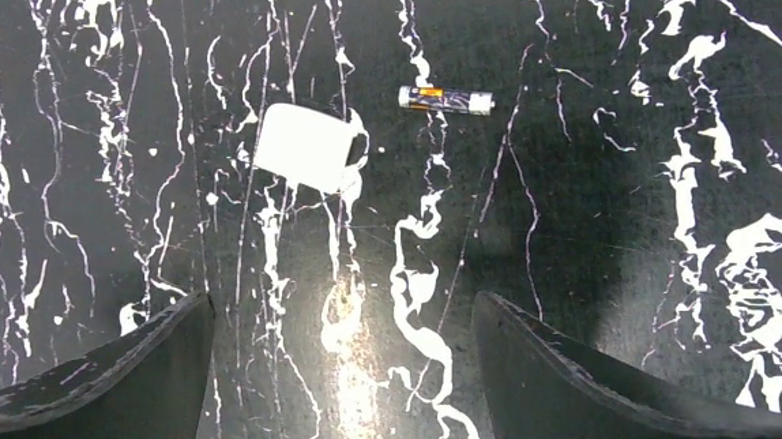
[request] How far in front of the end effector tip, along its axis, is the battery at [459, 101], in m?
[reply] 0.120 m
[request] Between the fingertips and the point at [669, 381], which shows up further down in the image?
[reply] the point at [669, 381]
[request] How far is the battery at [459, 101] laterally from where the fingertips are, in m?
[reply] right 0.051 m
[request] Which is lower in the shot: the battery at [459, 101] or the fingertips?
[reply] the fingertips
